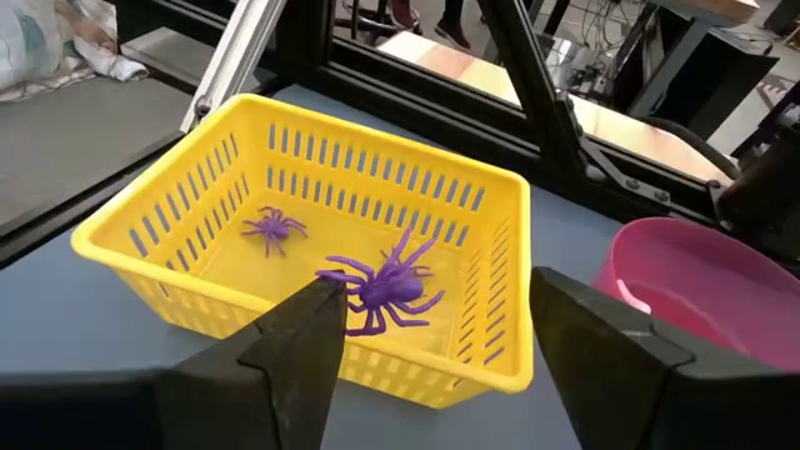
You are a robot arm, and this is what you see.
(1) Which way, left or right, would I slide the gripper in a photo edit to move it away from the purple spider at [273, 225]? Return JSON.
Solution: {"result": "right"}
(2) If the purple spider at [273, 225] were pushed to the right in the image, would it end up nearer the photo's centre? Return JSON.
Solution: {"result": "yes"}
